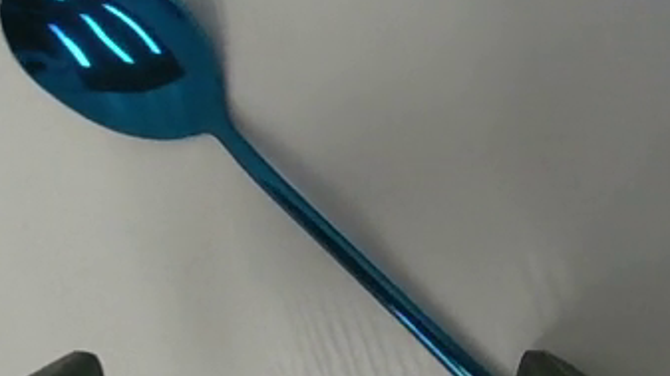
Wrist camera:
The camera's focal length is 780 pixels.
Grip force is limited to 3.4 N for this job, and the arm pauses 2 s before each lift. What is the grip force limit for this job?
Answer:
3.4 N
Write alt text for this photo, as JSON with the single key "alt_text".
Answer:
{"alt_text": "Glossy blue spoon resting on a pale surface, seen from above between two dark gripper tips"}
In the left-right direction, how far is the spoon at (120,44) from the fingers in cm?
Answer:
4.1 cm left
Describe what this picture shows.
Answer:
A shiny blue spoon lies diagonally on a plain pale surface, with the dark tips of a gripper just visible at the bottom edge.
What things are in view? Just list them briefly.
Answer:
Blue spoon, pale surface, two dark gripper tips
